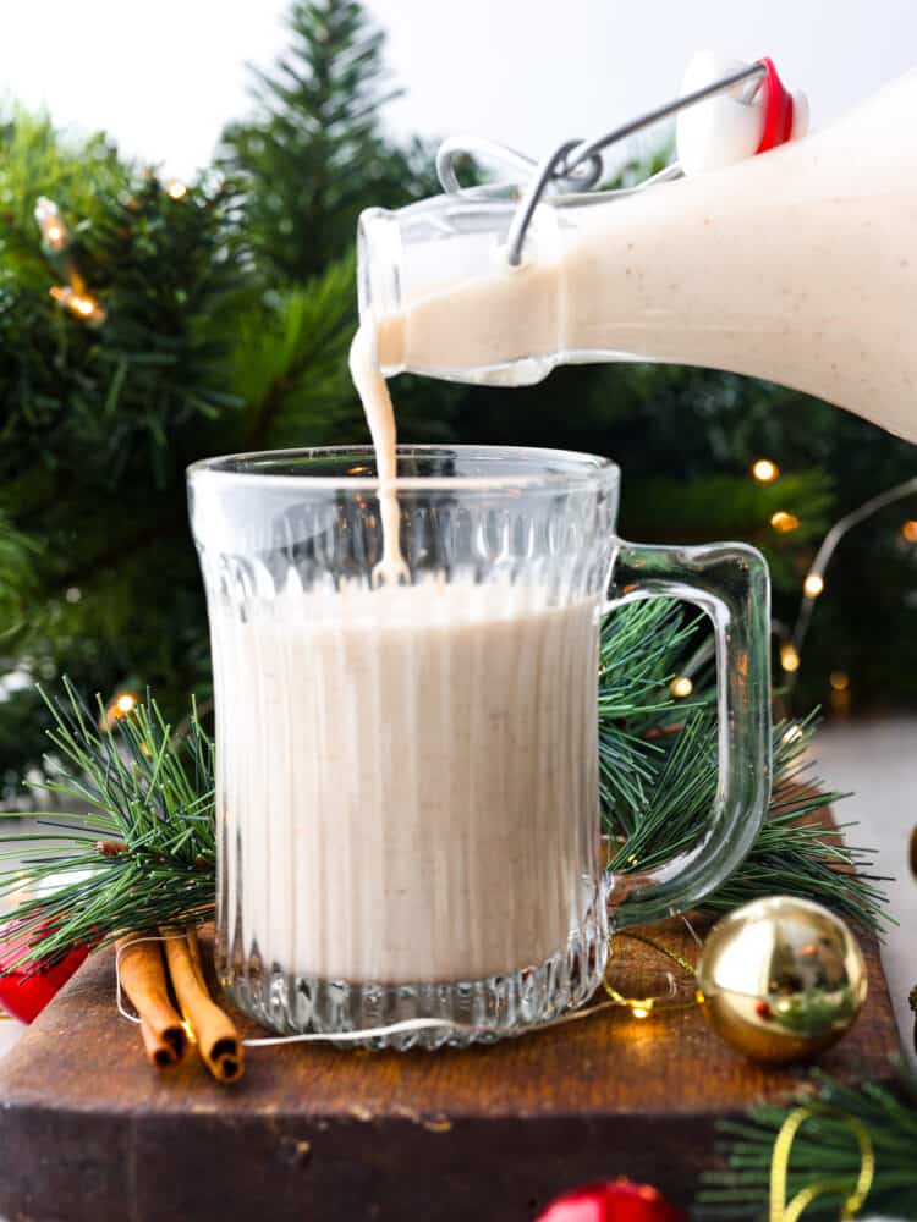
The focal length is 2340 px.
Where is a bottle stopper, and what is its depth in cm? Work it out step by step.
Position in the image: (735, 114)
Edge pixels: (676, 132), (803, 93)
Apparent span = √((803 − 676)² + (132 − 93)²) = 133 px
Physical span ≈ 2.7 cm
Depth = focal length × physical span ÷ apparent span = 2340 × 2.7 ÷ 133 = 47.5 cm
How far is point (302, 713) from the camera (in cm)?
44.0
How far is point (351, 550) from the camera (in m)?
0.449
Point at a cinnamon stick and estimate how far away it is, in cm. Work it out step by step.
Position in the image: (202, 1009)
Edge pixels: (168, 929), (234, 1080)
Apparent span = √((234 − 168)² + (1080 − 929)²) = 165 px
Physical span ≈ 3.2 cm
Depth = focal length × physical span ÷ apparent span = 2340 × 3.2 ÷ 165 = 45.4 cm
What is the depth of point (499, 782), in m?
0.442
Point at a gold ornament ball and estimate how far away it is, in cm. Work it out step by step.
Position in the image: (781, 979)
Edge pixels: (698, 962), (865, 997)
Apparent span = √((865 − 698)² + (997 − 962)²) = 171 px
Physical span ≈ 3.1 cm
Depth = focal length × physical span ÷ apparent span = 2340 × 3.1 ÷ 171 = 42.4 cm
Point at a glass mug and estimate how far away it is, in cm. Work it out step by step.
Position in the image: (438, 735)
Edge pixels: (413, 1042), (467, 446)
Apparent span = √((467 − 413)² + (1042 − 446)²) = 598 px
Physical span ≈ 11.5 cm
Depth = focal length × physical span ÷ apparent span = 2340 × 11.5 ÷ 598 = 45.0 cm
